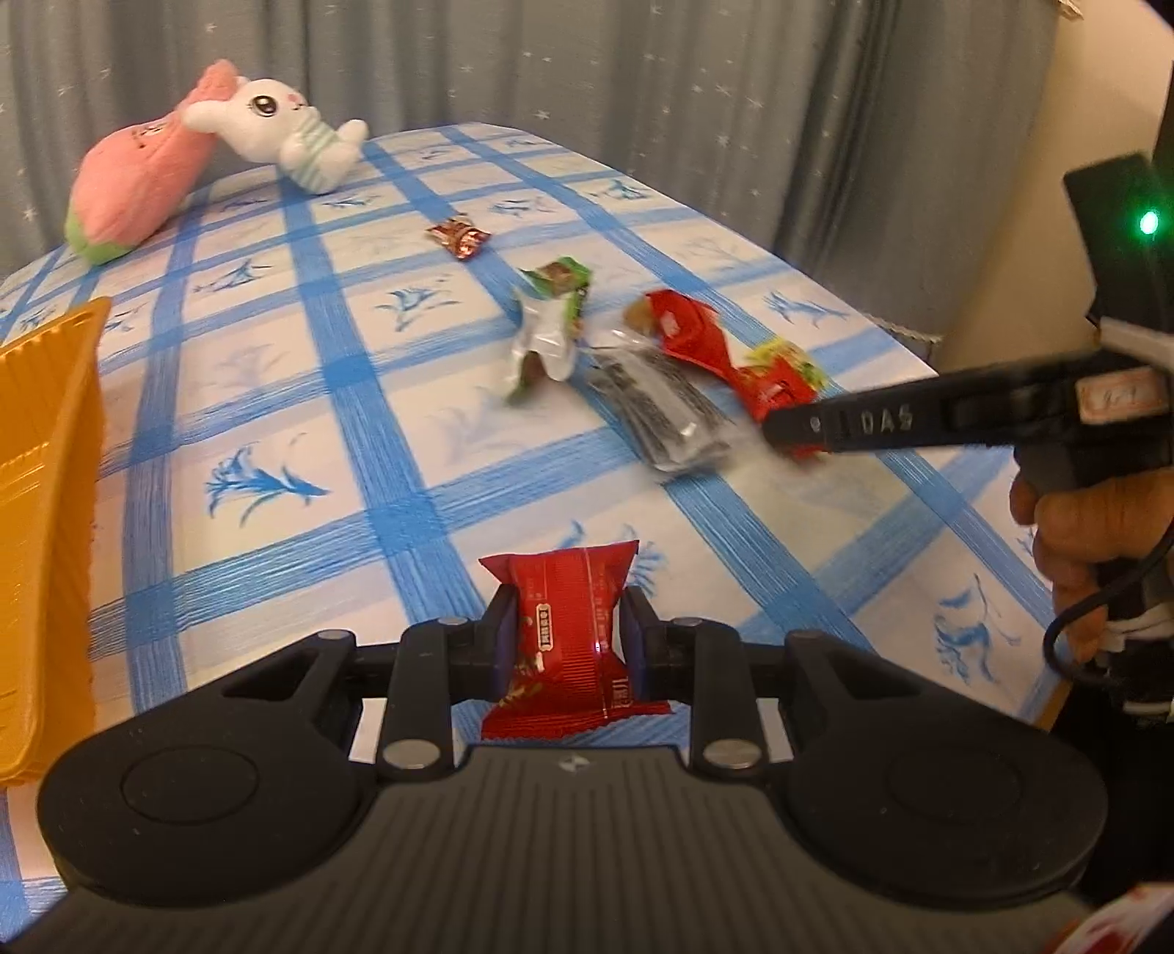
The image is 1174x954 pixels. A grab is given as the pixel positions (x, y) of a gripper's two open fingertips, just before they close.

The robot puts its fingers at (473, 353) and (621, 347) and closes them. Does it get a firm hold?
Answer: Yes

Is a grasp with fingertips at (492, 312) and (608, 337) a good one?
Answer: Yes

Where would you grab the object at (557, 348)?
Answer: [[500, 338], [599, 349]]

